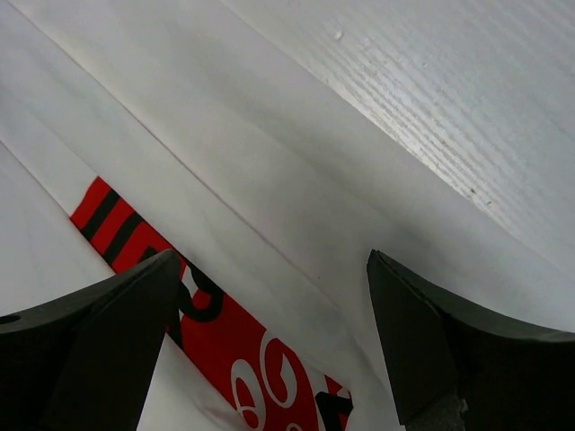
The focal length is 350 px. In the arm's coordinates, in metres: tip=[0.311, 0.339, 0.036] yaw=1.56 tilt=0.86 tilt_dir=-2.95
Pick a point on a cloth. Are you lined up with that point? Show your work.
Cloth: pixel (180, 135)
Spot straight below the gripper: (283, 254)
Offset right in the picture ~ -0.053 m
Offset up in the picture ~ 0.057 m
Picture right, in the arm's axes = (cos(yaw), sin(yaw)) = (cos(1.56), sin(1.56)) = (0.011, 1.000)
Picture up, in the arm's axes = (-sin(yaw), cos(yaw)) = (-1.000, 0.011)
Move = offset right * picture right + offset up * picture up = -0.053 * (0.011, 1.000) + 0.057 * (-1.000, 0.011) = (-0.058, -0.052) m
Goal = tip + move = (0.311, 0.339) + (-0.058, -0.052) = (0.253, 0.287) m
Distance to move = sqrt((-0.058)**2 + (-0.052)**2) = 0.078 m
Lined up (within 0.02 m)? 0.078 >= 0.02, so no
